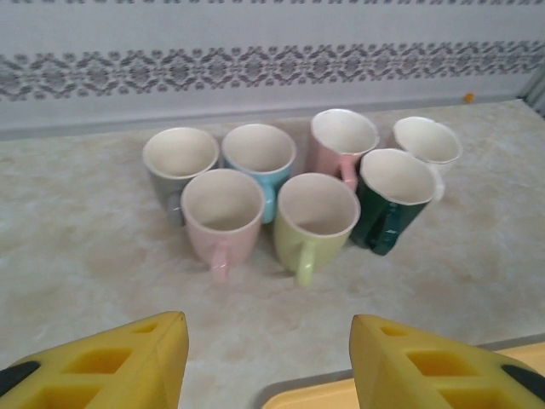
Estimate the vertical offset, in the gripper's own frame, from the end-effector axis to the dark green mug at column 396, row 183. 7.6 cm down
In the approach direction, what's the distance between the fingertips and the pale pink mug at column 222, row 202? about 26.7 cm
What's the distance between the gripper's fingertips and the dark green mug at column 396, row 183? about 34.2 cm
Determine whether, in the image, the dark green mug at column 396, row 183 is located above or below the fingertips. above
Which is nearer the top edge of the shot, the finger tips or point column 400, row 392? the finger tips
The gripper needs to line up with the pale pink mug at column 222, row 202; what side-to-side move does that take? 5.2 cm left
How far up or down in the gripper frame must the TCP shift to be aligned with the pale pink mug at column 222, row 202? 8.6 cm down
